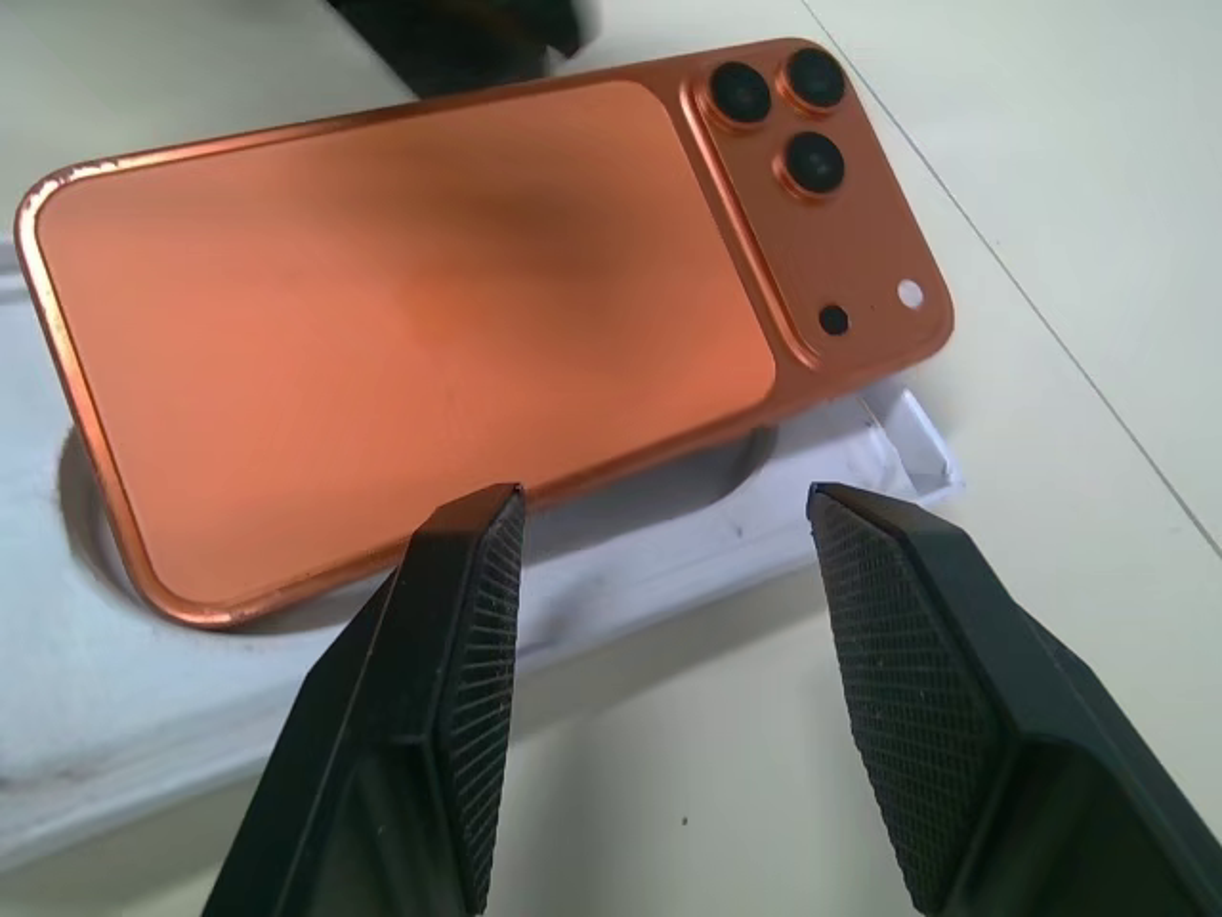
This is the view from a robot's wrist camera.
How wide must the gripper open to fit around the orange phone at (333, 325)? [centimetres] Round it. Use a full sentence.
Width-wise, the orange phone at (333, 325) comes in at 8 cm.
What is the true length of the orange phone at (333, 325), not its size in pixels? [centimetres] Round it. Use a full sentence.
A ruler laid along the orange phone at (333, 325) would read about 16 cm.
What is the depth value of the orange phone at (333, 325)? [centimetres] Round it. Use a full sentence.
The distance from the camera to the orange phone at (333, 325) is 12 cm.
